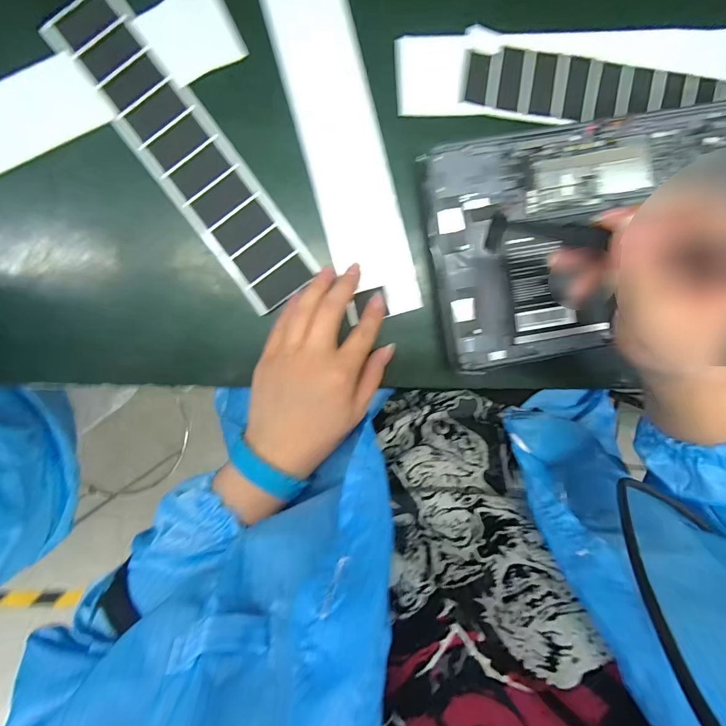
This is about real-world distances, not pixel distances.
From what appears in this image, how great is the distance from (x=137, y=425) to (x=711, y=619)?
1.29 metres

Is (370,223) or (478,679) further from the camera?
(370,223)

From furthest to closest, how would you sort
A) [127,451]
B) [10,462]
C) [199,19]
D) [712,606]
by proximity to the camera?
[127,451], [10,462], [199,19], [712,606]

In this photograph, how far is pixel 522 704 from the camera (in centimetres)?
14.3

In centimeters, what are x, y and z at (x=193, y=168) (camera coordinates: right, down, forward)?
(-13.3, -15.4, 28.8)

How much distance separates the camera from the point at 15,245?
29.0cm

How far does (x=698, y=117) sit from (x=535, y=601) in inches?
13.92

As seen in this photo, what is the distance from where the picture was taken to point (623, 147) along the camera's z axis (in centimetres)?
27.3

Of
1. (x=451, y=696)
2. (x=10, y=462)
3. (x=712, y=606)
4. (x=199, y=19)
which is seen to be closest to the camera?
(x=451, y=696)

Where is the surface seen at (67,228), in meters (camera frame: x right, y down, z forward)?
(-0.233, -0.108, 0.293)

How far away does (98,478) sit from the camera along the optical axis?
3.564ft

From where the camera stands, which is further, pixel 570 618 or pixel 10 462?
pixel 10 462

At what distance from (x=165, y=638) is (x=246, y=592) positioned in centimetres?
3.7

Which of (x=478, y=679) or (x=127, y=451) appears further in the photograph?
(x=127, y=451)

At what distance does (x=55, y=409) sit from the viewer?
1.908ft

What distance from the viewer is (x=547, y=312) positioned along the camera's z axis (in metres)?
0.29

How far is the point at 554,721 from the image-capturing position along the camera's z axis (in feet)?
0.45

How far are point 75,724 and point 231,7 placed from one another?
0.42 meters

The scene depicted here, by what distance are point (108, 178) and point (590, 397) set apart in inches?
21.67

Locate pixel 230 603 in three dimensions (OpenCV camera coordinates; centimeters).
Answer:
(-6.2, 11.2, 18.3)

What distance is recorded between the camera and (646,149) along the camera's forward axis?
0.28 m

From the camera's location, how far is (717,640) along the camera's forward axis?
0.15m

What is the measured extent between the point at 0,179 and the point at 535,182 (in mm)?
409
